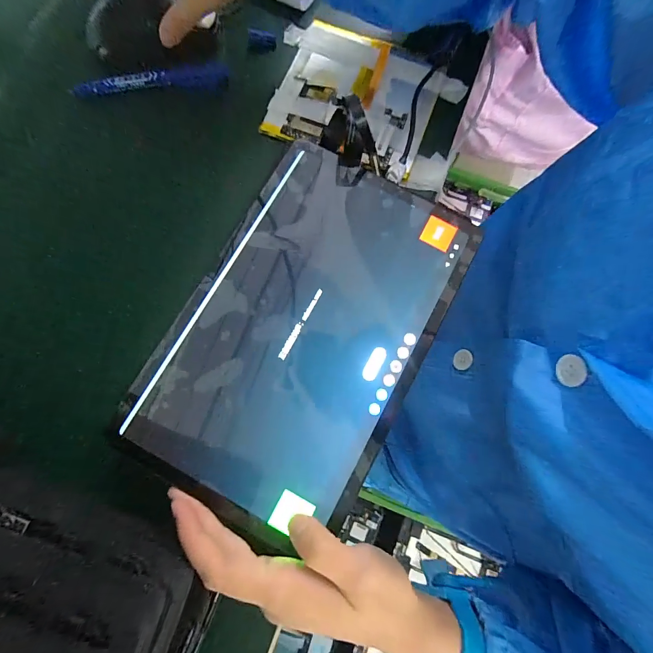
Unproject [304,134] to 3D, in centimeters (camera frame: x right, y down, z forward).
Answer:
(-1.8, -15.9, 27.8)

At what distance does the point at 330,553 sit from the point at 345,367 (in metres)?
0.101

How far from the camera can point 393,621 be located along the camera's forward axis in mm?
176

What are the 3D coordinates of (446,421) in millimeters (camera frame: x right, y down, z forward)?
(114, 90, 319)

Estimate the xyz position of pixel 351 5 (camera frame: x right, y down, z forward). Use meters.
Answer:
(0.019, -0.249, 0.260)

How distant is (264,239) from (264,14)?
23.3 centimetres

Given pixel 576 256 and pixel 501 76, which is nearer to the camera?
pixel 576 256

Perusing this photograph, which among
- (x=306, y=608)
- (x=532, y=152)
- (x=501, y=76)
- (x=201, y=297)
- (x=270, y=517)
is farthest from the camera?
(x=532, y=152)

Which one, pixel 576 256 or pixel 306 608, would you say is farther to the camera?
pixel 576 256

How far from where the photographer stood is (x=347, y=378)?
0.217m

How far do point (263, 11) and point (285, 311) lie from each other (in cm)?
28.6

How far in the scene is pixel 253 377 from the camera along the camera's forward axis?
21.3 cm

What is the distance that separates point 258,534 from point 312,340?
0.119m

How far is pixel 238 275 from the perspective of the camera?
8.80 inches

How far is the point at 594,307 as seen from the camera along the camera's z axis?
0.207m

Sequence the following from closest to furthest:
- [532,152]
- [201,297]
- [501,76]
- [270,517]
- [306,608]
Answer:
[306,608], [270,517], [201,297], [501,76], [532,152]

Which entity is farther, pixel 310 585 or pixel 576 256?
pixel 576 256

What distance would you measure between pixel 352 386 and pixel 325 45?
302mm

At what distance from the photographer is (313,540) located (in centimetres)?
17.2

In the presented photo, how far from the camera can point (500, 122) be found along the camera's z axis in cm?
74.8

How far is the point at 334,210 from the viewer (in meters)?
0.241

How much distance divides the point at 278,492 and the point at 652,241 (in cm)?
25.3

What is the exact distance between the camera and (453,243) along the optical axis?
0.236 m
